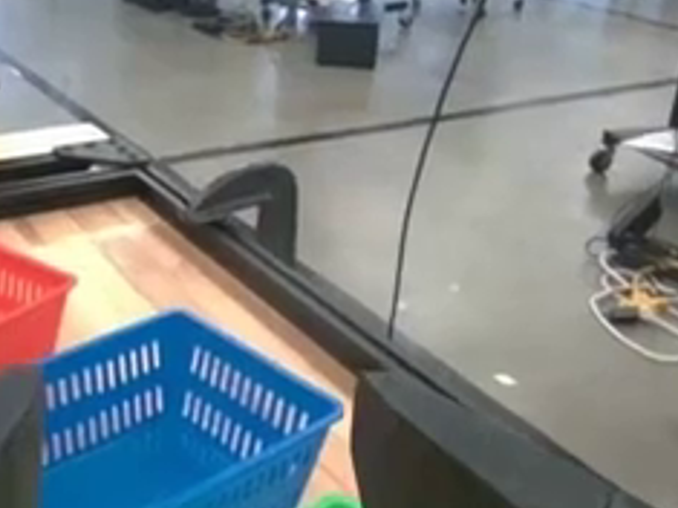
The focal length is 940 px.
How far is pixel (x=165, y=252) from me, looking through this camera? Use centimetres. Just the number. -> 65.2
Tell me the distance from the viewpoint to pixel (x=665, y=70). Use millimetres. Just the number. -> 4595
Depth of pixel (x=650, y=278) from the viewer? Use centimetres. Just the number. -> 266.8
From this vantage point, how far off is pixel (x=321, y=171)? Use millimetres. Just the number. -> 3168
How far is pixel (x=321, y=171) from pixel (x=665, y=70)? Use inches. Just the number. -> 83.8
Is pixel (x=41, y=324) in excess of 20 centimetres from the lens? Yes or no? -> Yes.
